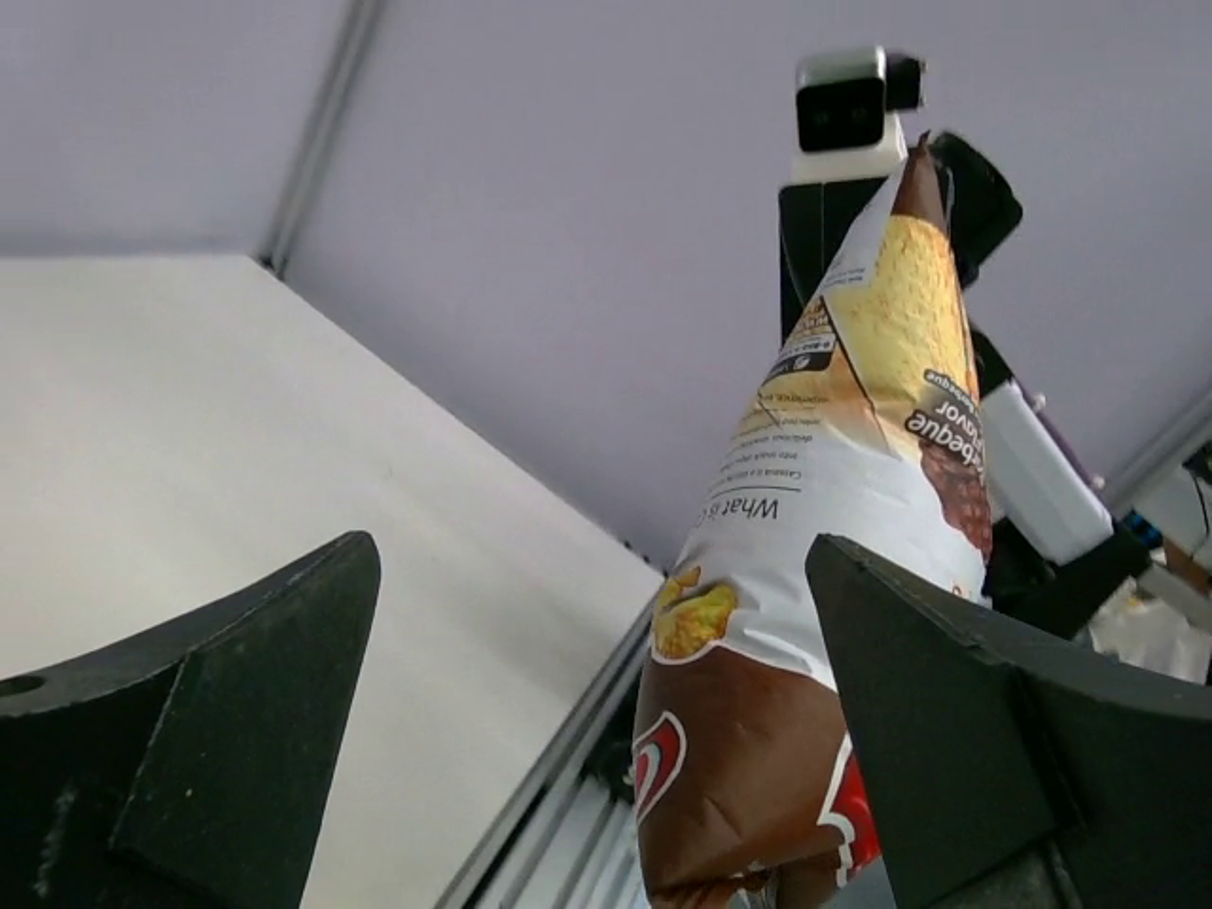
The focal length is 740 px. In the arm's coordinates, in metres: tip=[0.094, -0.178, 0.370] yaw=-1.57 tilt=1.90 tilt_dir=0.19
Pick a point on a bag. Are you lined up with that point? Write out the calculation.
Bag: at (856, 444)
Spot straight below the gripper: below the picture
Gap right in the picture: about 0.076 m
Gap up in the picture: about 0.083 m
Picture right, in the arm's axes = (cos(yaw), sin(yaw)) = (cos(-1.57), sin(-1.57)) = (0.001, -1.000)
Picture up, in the arm's axes = (-sin(yaw), cos(yaw)) = (1.000, 0.001)
Move = gap right * picture right + gap up * picture up = 0.076 * (0.001, -1.000) + 0.083 * (1.000, 0.001) = (0.083, -0.076) m
Target = tip + move = (0.094, -0.178) + (0.083, -0.076) = (0.177, -0.254) m
Distance to move = sqrt(0.083^2 + (-0.076)^2) = 0.113 m
Lined up (within 0.02 m)? 0.113 >= 0.02, so no
